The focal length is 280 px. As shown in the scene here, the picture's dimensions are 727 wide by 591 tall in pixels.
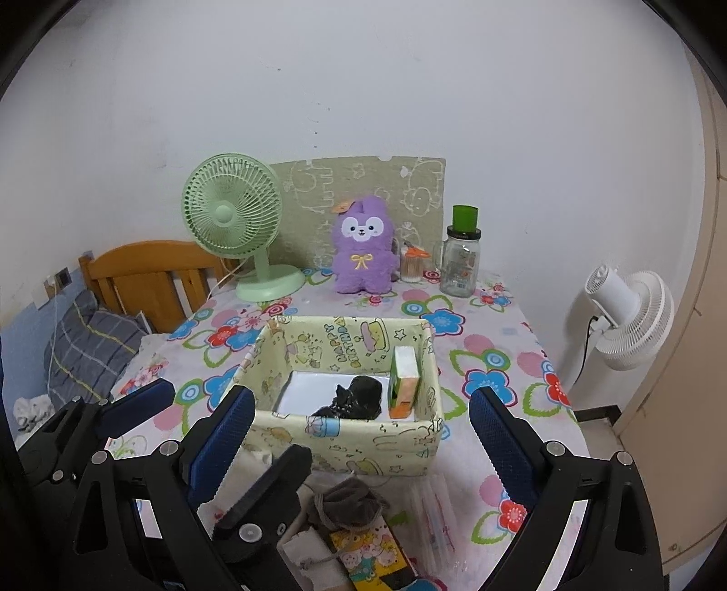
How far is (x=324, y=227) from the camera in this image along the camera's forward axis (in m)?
0.679

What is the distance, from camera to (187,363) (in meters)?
0.412

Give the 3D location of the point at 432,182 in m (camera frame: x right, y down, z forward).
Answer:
(0.165, -0.299, 0.589)

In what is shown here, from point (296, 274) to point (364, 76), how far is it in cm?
50.6

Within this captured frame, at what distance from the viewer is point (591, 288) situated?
52.8cm

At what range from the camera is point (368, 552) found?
0.548ft

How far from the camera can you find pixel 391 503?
0.740 feet

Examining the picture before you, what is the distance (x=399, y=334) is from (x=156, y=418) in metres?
0.368

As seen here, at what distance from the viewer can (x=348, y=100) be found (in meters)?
0.506

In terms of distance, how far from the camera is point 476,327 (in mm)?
472

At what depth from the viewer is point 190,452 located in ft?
0.215

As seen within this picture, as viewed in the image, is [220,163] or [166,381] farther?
[220,163]

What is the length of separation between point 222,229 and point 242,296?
0.186 metres

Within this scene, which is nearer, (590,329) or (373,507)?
(373,507)

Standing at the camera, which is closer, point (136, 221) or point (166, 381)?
point (166, 381)

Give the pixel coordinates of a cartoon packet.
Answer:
(368, 554)

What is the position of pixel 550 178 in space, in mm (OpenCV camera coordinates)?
(469, -330, 522)

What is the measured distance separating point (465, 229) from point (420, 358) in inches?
12.82
